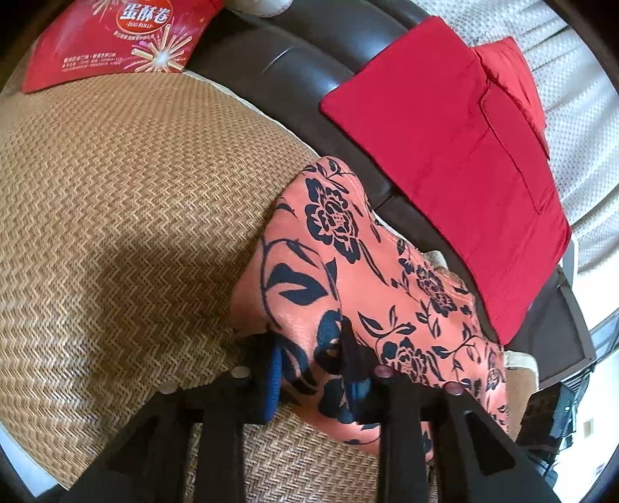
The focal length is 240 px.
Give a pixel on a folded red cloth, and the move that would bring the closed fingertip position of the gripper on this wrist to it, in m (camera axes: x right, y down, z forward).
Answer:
(448, 154), offset (0.291, -0.265, 0.261)

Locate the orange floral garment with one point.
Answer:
(371, 279)

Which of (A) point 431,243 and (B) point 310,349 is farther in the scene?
(A) point 431,243

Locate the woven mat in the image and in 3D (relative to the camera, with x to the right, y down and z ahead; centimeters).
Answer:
[128, 216], at (-9.5, -2.6, 9.8)

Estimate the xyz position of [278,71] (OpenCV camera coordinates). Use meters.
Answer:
(-0.053, -0.345, 0.317)

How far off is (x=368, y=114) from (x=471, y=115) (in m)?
0.27

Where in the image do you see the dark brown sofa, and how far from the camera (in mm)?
[279,65], 312 mm

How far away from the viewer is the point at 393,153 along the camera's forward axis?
386 millimetres

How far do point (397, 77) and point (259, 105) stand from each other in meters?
0.28

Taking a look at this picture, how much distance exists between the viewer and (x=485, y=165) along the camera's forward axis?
0.40 m

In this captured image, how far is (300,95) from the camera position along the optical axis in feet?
1.12

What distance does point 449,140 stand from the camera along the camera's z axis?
15.04 inches

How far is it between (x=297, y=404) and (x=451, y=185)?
494 mm

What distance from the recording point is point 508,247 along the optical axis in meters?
0.46

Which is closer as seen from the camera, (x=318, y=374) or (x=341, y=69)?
(x=318, y=374)

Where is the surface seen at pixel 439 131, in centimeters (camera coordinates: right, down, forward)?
(26.6, -27.2, 37.5)

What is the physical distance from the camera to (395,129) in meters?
0.37

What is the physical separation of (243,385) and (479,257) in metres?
0.58

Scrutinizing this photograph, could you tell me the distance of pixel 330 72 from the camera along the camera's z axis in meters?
0.33

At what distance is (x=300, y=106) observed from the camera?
1.152 ft

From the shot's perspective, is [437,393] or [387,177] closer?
[437,393]
